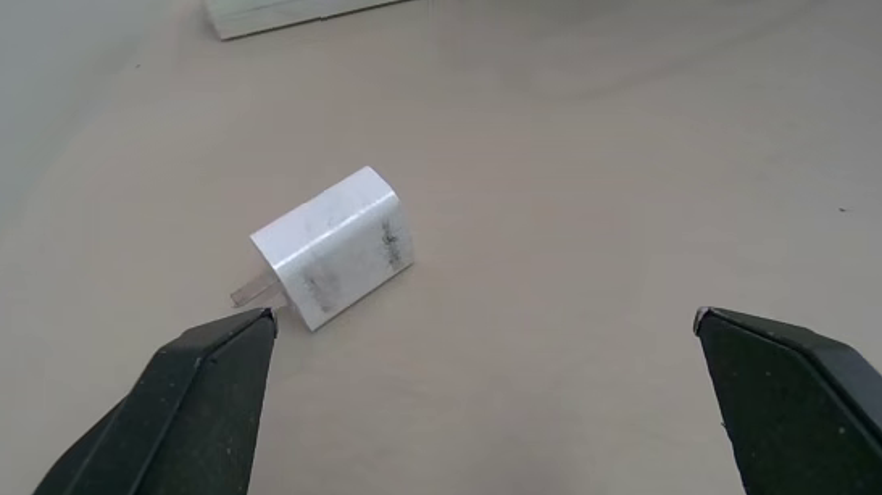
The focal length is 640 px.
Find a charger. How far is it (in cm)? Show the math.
Location: (331, 247)
Opposite edges: (292, 210), (349, 305)
Size in the image = √((349 − 292)² + (305 − 210)²) = 111 px
Physical size ≈ 3.8 cm
Distance = focal length × physical size / size in the image = 640 × 3.8 / 111 = 21.9 cm
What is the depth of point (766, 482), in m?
0.081
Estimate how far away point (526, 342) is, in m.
0.199
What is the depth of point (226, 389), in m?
0.080
